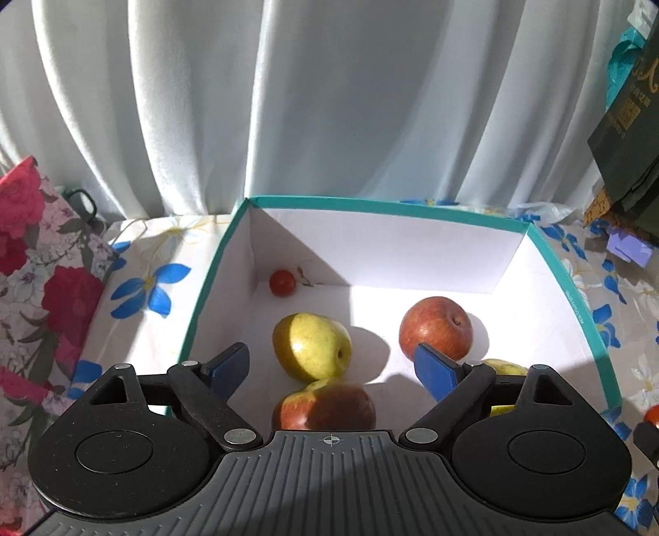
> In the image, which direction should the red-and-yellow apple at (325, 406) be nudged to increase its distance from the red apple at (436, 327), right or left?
left
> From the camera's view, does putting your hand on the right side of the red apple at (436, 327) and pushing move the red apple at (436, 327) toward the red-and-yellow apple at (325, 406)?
yes
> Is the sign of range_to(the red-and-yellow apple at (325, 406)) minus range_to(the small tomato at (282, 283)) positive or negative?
negative
